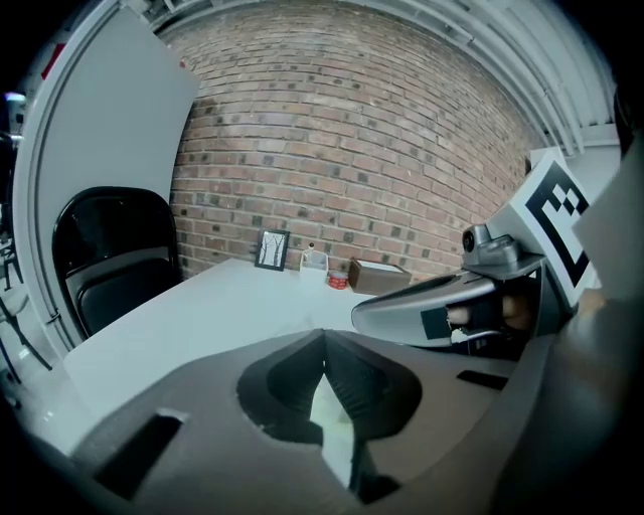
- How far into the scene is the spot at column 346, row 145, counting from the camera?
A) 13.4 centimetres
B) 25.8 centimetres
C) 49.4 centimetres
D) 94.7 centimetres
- C
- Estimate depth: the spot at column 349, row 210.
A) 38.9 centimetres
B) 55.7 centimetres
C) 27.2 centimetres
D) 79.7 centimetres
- B
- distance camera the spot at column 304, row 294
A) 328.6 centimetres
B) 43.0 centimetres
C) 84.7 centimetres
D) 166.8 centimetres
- B
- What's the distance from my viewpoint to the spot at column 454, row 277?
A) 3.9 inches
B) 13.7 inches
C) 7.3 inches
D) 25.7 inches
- A
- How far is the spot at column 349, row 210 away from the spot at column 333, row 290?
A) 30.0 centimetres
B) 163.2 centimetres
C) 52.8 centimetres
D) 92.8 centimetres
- A
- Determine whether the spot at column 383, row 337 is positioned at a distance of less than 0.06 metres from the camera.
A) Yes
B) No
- B
